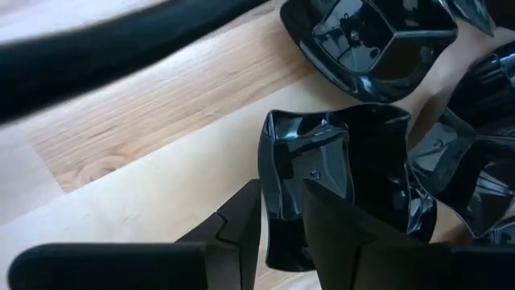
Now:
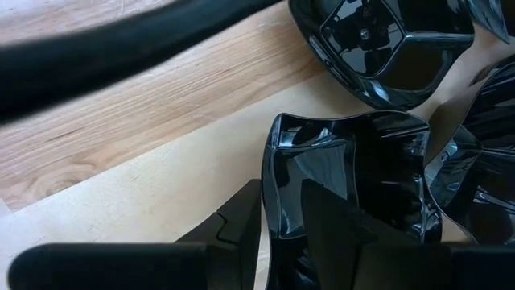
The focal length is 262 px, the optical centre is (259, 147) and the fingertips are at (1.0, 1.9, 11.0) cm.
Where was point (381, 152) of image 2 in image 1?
[372, 141]
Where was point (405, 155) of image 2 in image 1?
[392, 142]
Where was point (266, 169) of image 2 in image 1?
[266, 158]
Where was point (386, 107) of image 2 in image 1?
[372, 100]
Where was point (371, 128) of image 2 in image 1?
[359, 119]
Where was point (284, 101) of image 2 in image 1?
[282, 98]
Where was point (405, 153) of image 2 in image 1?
[391, 140]
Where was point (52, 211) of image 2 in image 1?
[96, 193]
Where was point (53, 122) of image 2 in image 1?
[94, 122]
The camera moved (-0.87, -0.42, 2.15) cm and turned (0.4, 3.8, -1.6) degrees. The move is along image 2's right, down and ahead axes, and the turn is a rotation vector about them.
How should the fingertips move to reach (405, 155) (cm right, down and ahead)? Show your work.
In image 1: (392, 142)
Lens distortion: small
Corrected for the turn = (392, 142) rotated by (-0.4, -3.8, 1.6) degrees = (371, 147)
Parallax in x = 371 - 405 = -34 px
Pixels from centre = 371 - 259 = 112 px
Depth = (focal length × move right - pixels from centre × move ahead) / parallax = (262 × (-0.87) - 112 × 2.15) / (-34) = (-227.94 - 240.8) / (-34) = -468.74 / (-34) = 13.8 cm
Right of the camera = (x - centre x) × depth / focal length = (405 - 259) × 13.8 / 262 = 7.7 cm
Down from the camera = (y - centre y) × depth / focal length = (155 - 147) × 13.8 / 262 = 0.4 cm
From the fingertips = (right, down, depth) - fingertips = (7.7, 0.4, 13.8) - (1.0, 1.9, 11.0) = (6.7, -1.5, 2.8) cm
Would the fingertips close on that exact spot? no
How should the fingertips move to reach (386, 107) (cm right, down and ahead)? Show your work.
In image 1: (372, 100)
Lens distortion: small
Corrected for the turn = (372, 100) rotated by (-0.4, -3.8, 1.6) degrees = (353, 106)
Parallax in x = 353 - 386 = -33 px
Pixels from centre = 353 - 259 = 94 px
Depth = (focal length × move right - pixels from centre × move ahead) / parallax = (262 × (-0.87) - 94 × 2.15) / (-33) = (-227.94 - 202.1) / (-33) = -430.04 / (-33) = 13.0 cm
Right of the camera = (x - centre x) × depth / focal length = (386 - 259) × 13.0 / 262 = 6.3 cm
Down from the camera = (y - centre y) × depth / focal length = (107 - 147) × 13.0 / 262 = -2.0 cm
From the fingertips = (right, down, depth) - fingertips = (6.3, -2.0, 13.0) - (1.0, 1.9, 11.0) = (5.3, -3.9, 2.0) cm
Would the fingertips close on that exact spot? no
